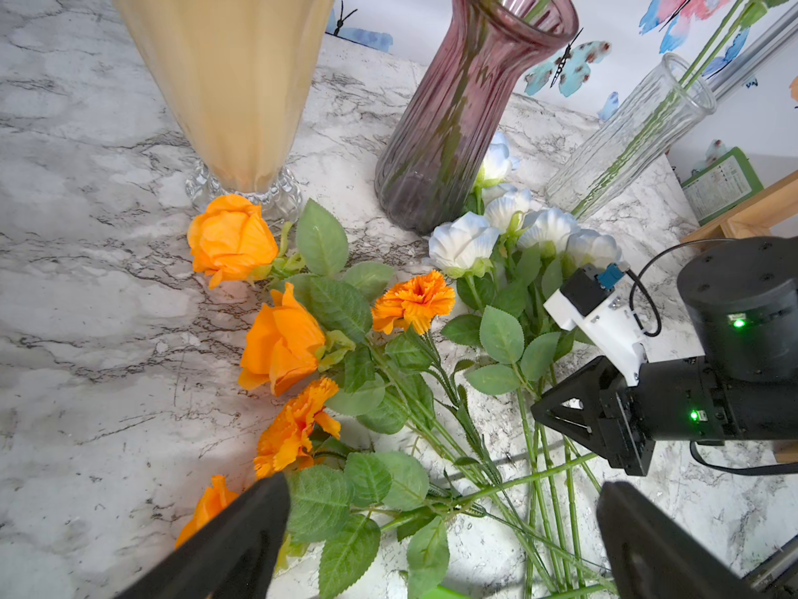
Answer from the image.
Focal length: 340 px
By the rule that equal-sized things look smaller with distance, which of two equal-sized objects at these positions would seem largest, the creamy yellow vase at column 229, row 55 or the purple vase at column 429, row 163? -> the creamy yellow vase
If the arm swaps the places of the creamy yellow vase at column 229, row 55 and the orange marigold at column 419, row 300, which way does the creamy yellow vase at column 229, row 55 travel in the image, right or left? -> right
Looking from the camera, where would a wedge on the orange marigold at column 419, row 300 stop it from drifting sideways into the creamy yellow vase at column 229, row 55, left or right? -> left
First claim: the creamy yellow vase at column 229, row 55 is not nearer the camera than the orange marigold at column 419, row 300. Second claim: the orange marigold at column 419, row 300 is not nearer the camera than the creamy yellow vase at column 229, row 55. Which is accurate, the second claim or the first claim? -> the second claim
If the image is read out row by row starting from the top, is the orange marigold at column 419, row 300 reached after the creamy yellow vase at column 229, row 55? -> yes
